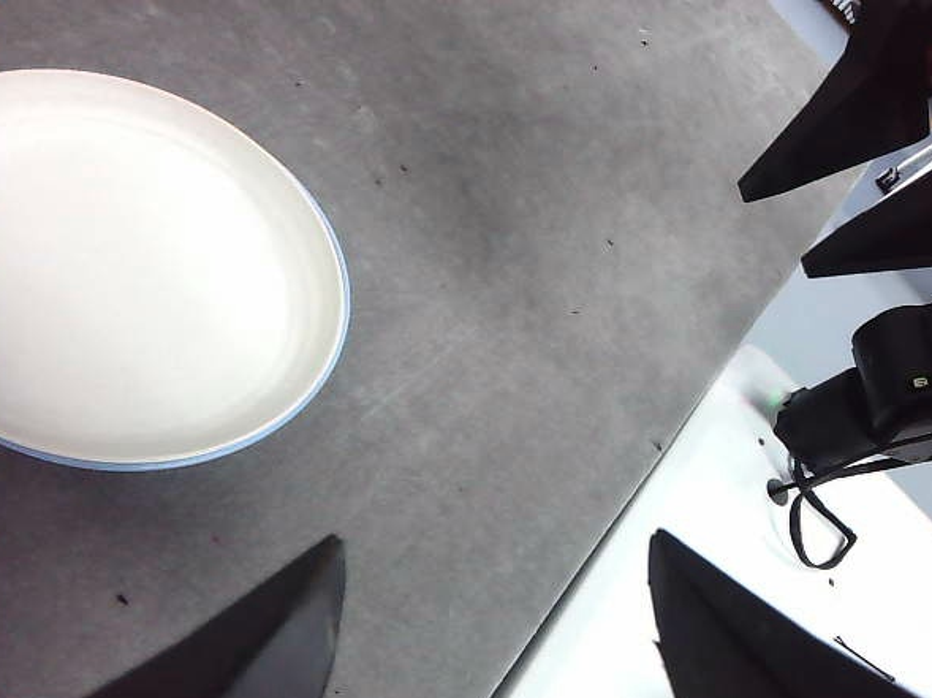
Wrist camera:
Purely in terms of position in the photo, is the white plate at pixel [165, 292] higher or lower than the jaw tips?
higher

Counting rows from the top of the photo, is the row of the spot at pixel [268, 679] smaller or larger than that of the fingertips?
larger

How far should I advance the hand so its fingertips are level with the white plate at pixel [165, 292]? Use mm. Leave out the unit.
215

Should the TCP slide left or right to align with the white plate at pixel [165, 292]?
left

